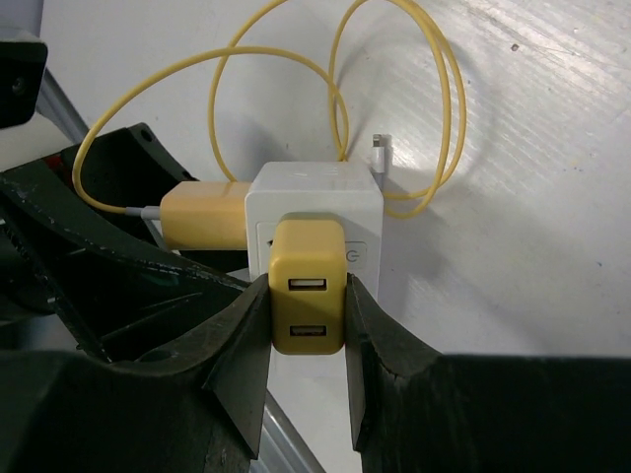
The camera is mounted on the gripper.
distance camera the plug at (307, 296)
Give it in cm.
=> Roughly 12.0 centimetres.
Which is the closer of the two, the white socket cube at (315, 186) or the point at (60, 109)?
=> The nearer one is the white socket cube at (315, 186).
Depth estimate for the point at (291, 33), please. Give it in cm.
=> The camera is 24.2 centimetres from the point at (291, 33).
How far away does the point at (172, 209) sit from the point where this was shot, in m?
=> Its depth is about 0.170 metres.
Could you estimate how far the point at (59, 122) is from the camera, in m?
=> The depth is 0.473 metres.
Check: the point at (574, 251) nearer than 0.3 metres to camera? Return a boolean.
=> true
